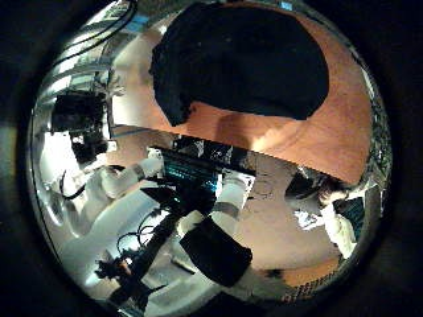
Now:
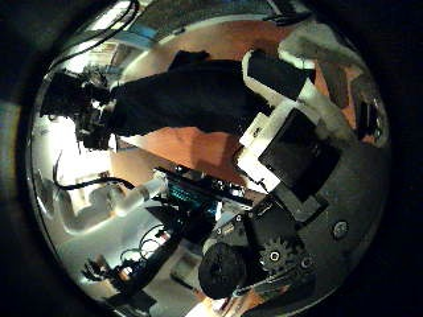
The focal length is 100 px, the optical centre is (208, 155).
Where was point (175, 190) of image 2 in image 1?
[171, 168]
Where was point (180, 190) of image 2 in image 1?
[177, 167]
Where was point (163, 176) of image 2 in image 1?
[158, 153]
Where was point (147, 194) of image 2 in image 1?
[142, 173]
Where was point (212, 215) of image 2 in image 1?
[212, 192]
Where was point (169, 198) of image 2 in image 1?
[166, 178]
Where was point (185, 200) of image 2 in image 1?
[183, 177]
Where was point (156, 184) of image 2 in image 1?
[151, 162]
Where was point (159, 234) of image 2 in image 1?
[155, 213]
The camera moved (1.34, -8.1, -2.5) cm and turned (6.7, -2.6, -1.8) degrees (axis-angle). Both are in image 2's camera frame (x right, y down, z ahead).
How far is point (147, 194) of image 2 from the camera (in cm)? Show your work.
In image 1: (142, 173)
Lens distortion: too large to triangulate
Depth: about 46.3 cm
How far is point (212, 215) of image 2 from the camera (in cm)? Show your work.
In image 1: (212, 192)
Lens distortion: too large to triangulate
Depth: about 46.4 cm
